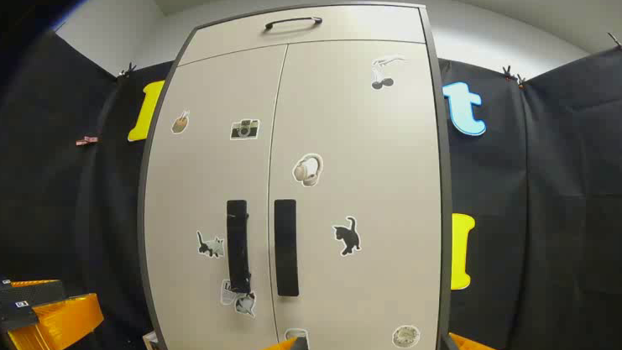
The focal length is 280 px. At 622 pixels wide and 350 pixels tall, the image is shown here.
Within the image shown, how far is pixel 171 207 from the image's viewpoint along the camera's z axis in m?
0.451

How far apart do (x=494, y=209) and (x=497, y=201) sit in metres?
0.036

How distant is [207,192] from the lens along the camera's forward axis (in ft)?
1.431

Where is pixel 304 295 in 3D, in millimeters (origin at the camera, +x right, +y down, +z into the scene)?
(-17, 196, 355)

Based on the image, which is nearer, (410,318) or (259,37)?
(410,318)

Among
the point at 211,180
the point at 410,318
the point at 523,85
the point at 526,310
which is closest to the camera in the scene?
the point at 410,318

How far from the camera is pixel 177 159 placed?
46.6 centimetres

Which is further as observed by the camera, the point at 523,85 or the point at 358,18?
the point at 523,85

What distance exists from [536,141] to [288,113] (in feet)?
3.413

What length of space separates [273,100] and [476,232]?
850 mm

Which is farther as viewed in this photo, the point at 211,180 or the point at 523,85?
the point at 523,85

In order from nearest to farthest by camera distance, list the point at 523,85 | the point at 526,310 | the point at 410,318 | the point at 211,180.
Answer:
the point at 410,318 < the point at 211,180 < the point at 526,310 < the point at 523,85

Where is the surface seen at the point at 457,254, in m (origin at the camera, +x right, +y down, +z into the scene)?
(0.512, 0.310, 0.802)

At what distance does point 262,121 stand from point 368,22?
299mm

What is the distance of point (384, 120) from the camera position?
0.384m

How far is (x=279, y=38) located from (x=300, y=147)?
28.2 cm

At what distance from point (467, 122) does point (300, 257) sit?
2.934 ft

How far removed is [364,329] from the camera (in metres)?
0.328

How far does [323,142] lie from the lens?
0.395 metres

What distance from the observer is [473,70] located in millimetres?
997

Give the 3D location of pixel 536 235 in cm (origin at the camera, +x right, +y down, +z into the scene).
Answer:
(85.5, 23.1, 73.7)

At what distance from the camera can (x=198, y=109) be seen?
48.1 cm

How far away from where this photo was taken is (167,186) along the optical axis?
18.00 inches
